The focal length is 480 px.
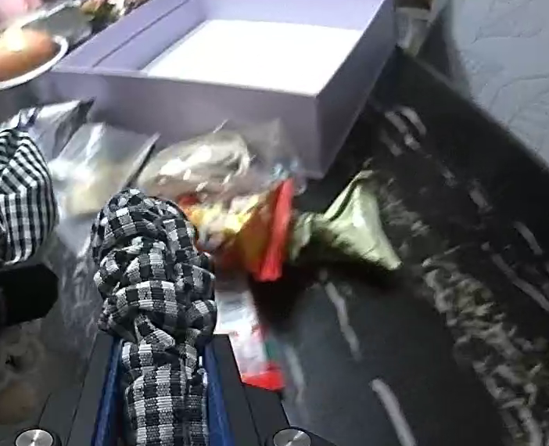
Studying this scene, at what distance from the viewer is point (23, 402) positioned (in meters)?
0.139

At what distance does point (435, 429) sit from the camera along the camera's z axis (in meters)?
0.185

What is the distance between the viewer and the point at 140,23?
420 mm

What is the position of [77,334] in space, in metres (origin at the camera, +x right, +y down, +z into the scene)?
(-0.101, 0.059, 0.232)

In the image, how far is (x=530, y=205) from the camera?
0.271 meters

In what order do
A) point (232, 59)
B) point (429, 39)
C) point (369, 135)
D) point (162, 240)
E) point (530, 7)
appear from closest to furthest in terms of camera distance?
point (162, 240) < point (369, 135) < point (232, 59) < point (530, 7) < point (429, 39)

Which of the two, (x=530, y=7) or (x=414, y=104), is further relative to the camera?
(x=530, y=7)

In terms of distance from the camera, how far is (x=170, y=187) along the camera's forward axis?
0.266 m

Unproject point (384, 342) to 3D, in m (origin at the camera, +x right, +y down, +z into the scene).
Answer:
(0.053, 0.055, 0.218)

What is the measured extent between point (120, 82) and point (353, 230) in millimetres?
195

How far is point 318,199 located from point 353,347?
10.2 cm

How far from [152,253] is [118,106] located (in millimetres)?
251

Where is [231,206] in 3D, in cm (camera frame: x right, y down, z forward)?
(-2.0, -0.8, 22.8)

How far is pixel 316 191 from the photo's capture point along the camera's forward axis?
0.294 meters

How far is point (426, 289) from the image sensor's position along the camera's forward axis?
23.7 cm

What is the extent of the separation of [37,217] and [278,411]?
103 mm

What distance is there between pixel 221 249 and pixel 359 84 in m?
0.178

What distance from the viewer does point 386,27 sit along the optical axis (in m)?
0.381

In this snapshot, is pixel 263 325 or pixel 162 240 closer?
pixel 162 240

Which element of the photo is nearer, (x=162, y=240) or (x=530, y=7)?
(x=162, y=240)

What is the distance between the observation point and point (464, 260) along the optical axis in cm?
24.7

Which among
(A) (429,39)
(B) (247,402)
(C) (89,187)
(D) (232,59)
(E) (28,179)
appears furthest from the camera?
(A) (429,39)

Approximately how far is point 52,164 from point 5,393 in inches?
7.74
